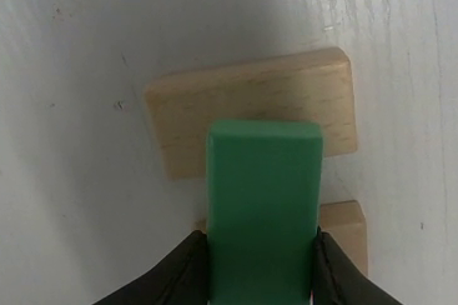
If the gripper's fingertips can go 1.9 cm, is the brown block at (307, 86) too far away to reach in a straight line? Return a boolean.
True

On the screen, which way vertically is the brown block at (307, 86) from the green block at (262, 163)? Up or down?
Up.

